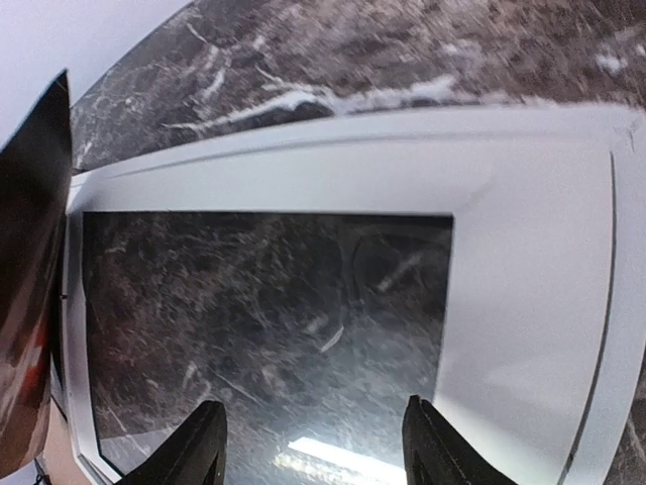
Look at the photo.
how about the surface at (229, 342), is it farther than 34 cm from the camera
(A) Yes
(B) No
(B)
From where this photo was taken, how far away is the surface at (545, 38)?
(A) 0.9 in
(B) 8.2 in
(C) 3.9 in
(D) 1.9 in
(C)
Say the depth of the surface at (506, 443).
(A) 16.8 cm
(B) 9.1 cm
(B)
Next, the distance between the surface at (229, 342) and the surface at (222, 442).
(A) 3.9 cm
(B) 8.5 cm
(B)
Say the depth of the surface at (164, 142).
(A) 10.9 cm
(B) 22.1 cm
(B)
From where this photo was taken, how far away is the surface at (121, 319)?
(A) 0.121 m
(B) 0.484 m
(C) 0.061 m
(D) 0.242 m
(D)
